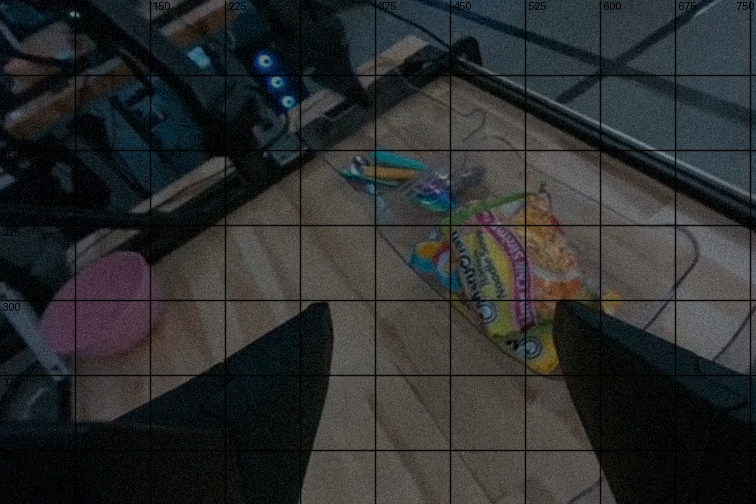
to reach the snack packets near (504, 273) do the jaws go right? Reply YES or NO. YES
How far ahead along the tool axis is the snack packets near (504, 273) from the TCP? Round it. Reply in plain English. I'd say 27 cm.
